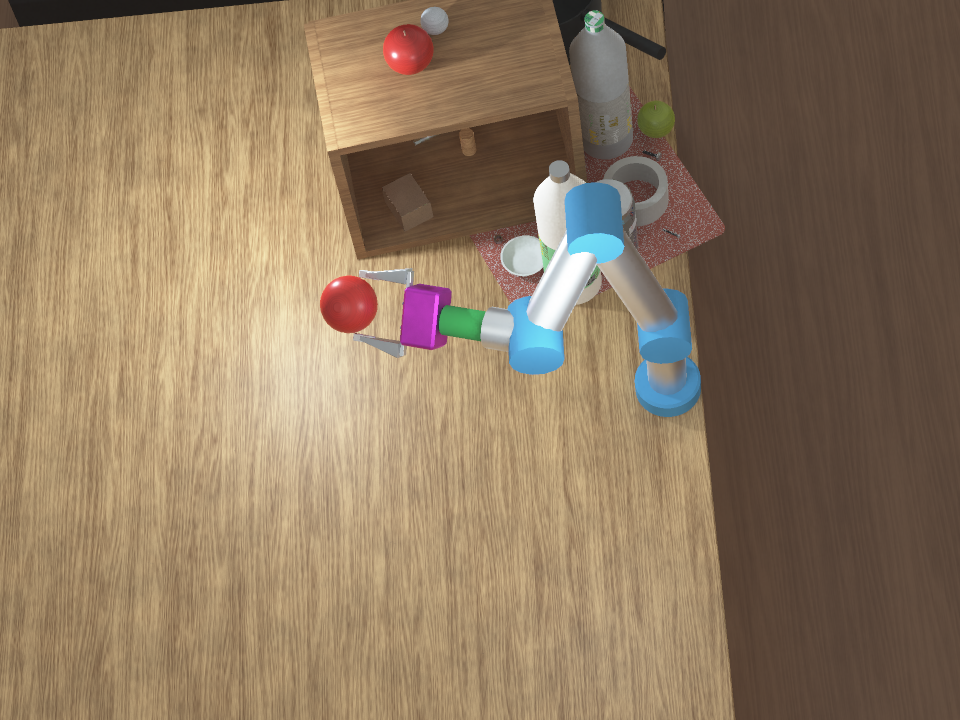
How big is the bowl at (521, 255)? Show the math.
Actual size ≈ 6.2 cm
Edge pixels: (501, 259), (540, 253)
Apparent size = sqrt((540 - 501)^2 + (259 - 253)^2) = 39 px
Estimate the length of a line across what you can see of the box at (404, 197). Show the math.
Actual size ≈ 7.9 cm
Edge pixels: (394, 181), (421, 222)
Apparent size = sqrt((421 - 394)^2 + (222 - 181)^2) = 49 px
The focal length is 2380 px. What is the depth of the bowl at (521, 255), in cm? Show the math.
Depth = focal length * actual size / apparent size = 2380 * 6.2 / 39 = 378.4 cm
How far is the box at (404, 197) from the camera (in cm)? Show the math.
Depth = focal length * actual size / apparent size = 2380 * 7.9 / 49 = 383.7 cm
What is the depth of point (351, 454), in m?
3.626
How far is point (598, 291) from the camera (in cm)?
372.4
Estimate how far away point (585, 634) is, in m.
3.438
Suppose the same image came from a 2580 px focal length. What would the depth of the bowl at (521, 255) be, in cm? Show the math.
Depth = focal length * actual size / apparent size = 2580 * 6.2 / 39 = 410.2 cm
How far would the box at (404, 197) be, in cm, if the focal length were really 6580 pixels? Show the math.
Depth = focal length * actual size / apparent size = 6580 * 7.9 / 49 = 1060.9 cm
